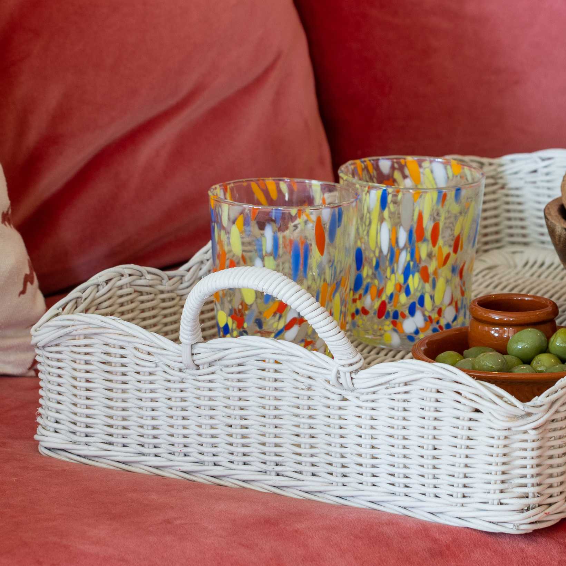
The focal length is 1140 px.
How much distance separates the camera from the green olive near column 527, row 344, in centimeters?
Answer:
57.9cm
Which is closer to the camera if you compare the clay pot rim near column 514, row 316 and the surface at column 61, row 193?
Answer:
The clay pot rim near column 514, row 316
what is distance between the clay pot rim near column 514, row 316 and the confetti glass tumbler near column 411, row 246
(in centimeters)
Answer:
8.3cm
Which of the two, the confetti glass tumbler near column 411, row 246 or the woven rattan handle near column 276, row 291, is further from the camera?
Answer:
The confetti glass tumbler
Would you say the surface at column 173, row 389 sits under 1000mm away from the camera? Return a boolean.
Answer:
True
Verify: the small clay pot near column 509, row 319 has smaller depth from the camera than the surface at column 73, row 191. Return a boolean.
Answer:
True
